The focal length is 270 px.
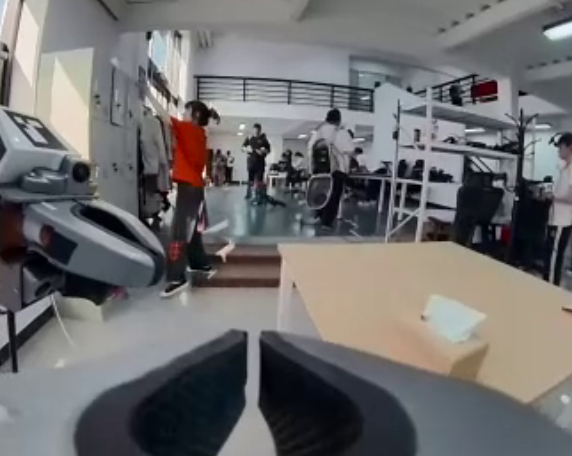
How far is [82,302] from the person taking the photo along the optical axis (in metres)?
1.526

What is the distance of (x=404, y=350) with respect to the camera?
526mm

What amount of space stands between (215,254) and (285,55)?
13.750 ft

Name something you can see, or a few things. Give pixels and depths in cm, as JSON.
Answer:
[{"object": "tissue box", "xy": [446, 348], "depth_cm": 43.5}]

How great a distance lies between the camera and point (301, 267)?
1.063 metres

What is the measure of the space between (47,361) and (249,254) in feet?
6.594

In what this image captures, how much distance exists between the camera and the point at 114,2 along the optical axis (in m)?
1.721

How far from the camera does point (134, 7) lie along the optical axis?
1.996 metres

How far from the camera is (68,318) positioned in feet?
4.979

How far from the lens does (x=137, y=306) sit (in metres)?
1.881

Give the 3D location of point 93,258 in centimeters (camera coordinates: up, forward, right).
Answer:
(-2.3, 15.3, -12.8)

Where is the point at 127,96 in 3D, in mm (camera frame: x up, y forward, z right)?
(1032, 1736, -1253)

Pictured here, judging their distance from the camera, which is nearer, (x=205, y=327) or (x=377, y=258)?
(x=377, y=258)

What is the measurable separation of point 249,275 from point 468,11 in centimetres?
355.9

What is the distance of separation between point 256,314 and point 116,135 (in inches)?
68.22

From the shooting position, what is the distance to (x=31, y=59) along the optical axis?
1.059 m

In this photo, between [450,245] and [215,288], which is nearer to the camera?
[450,245]

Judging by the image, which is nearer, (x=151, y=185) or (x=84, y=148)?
(x=84, y=148)
